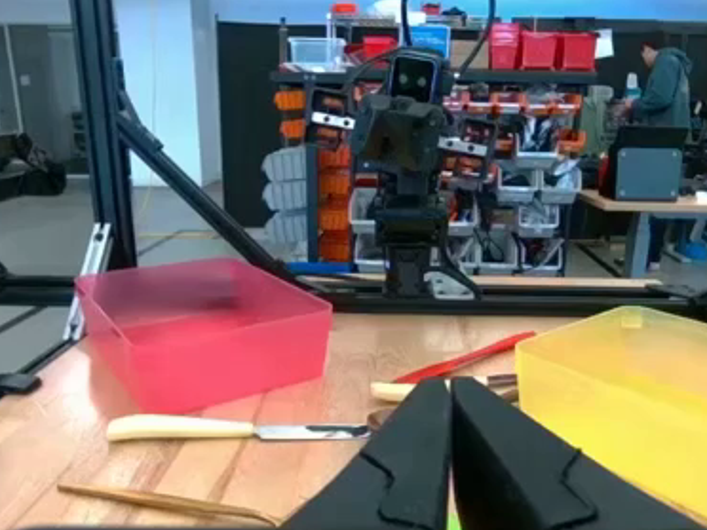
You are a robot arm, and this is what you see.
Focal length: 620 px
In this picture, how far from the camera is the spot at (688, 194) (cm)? 235.1 cm from the camera.
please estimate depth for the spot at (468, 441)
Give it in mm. Roughly 85 mm from the viewpoint.
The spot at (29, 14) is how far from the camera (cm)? 484.3 cm, roughly.
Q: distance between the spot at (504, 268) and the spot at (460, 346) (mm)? About 1755 mm apart.
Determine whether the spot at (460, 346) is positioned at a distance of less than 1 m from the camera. Yes.
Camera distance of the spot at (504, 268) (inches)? Somewhere near 92.4 in.
